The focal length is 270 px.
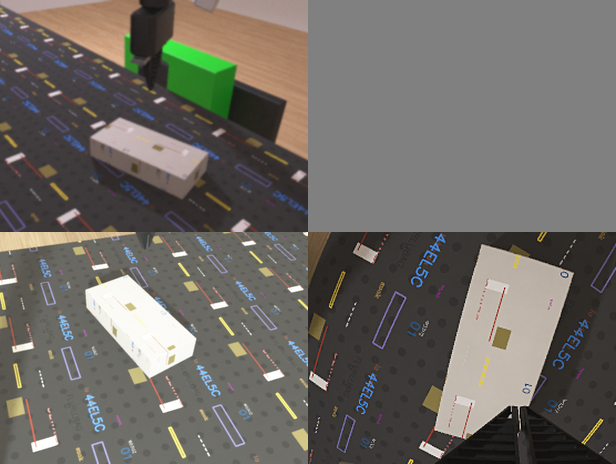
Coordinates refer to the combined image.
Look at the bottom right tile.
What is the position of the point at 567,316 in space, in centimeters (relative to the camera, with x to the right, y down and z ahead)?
(11.4, -3.5, 27.9)

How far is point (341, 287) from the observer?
0.309 m

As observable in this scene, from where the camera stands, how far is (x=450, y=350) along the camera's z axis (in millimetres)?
307

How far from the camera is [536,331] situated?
0.808 ft

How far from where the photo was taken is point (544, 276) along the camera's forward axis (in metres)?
0.234

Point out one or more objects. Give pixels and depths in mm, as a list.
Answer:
- box [501,339]: 253 mm

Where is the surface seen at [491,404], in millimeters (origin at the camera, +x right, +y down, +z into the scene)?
(29, 57, 270)

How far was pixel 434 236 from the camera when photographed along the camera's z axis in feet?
0.918

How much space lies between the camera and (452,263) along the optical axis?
0.284 m

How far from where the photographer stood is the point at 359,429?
353mm

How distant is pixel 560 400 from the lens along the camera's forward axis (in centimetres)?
30.2
